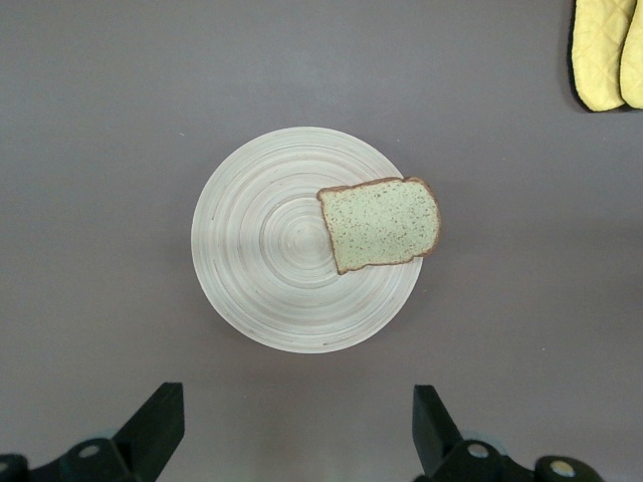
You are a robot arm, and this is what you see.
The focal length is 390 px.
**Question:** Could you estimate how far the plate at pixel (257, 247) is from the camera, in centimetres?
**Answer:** 52.5

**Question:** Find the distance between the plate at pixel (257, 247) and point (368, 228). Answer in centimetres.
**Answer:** 15.1

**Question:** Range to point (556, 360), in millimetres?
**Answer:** 585

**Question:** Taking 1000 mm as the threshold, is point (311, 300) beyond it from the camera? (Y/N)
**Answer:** N

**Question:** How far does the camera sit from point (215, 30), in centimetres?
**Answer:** 46.8

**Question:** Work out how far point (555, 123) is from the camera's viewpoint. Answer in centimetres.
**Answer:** 50.7

